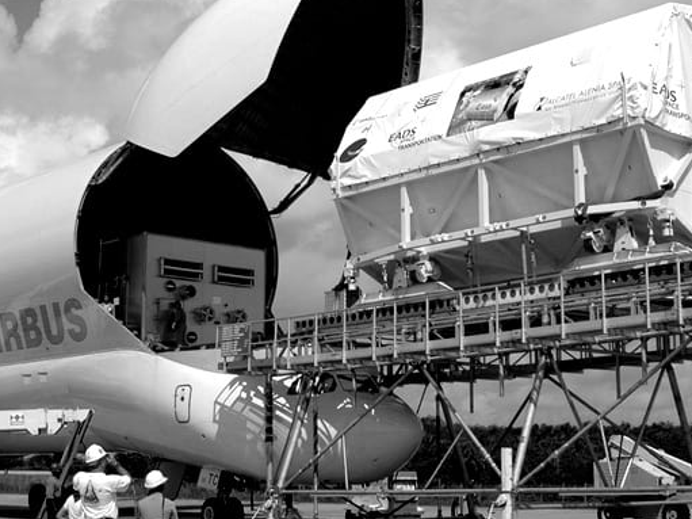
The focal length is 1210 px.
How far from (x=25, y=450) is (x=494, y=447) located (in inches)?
555

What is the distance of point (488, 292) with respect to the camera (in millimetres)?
21540

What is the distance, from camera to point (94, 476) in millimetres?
11929

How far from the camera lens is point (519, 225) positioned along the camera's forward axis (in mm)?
21370

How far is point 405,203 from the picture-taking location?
23425 millimetres

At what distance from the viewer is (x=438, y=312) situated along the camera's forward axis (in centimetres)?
2236

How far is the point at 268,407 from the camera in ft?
82.9

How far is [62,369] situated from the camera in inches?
1146

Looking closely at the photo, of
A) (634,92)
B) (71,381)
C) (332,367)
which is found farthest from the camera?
(71,381)

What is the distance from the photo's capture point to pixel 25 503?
48.1 m

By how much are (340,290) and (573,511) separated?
21132 millimetres

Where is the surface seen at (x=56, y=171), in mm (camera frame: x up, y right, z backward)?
(2268, -7476, -30844)

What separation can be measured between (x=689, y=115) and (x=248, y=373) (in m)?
10.7

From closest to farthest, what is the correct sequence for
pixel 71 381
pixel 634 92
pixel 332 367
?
pixel 634 92 < pixel 332 367 < pixel 71 381

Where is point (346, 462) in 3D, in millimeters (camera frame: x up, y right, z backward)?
(-4148, -4, -24824)

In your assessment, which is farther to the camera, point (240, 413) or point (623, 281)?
point (240, 413)

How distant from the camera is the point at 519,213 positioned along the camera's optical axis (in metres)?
21.6

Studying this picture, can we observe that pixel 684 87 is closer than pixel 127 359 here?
Yes

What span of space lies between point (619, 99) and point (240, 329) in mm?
10082

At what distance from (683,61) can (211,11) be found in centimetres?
1258

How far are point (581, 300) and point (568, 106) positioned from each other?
3.35 meters

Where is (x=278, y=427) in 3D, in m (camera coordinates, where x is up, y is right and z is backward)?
(-3.51, -1.42, -25.37)

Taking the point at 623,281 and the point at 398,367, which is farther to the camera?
the point at 398,367
